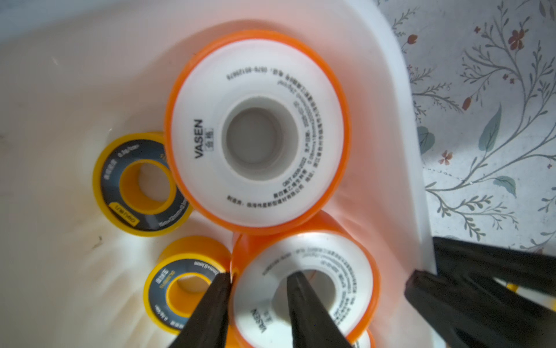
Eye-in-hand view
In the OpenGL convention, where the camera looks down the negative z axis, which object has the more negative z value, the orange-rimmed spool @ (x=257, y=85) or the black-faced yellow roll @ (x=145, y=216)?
the black-faced yellow roll
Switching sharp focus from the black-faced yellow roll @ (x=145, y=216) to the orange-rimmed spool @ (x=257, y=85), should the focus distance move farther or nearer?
nearer
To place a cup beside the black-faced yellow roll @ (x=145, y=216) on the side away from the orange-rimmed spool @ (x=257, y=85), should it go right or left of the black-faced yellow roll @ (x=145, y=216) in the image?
left
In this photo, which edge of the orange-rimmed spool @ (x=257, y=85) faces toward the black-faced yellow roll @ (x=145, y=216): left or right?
left
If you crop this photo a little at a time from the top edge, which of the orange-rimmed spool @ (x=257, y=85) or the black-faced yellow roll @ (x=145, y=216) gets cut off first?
the orange-rimmed spool
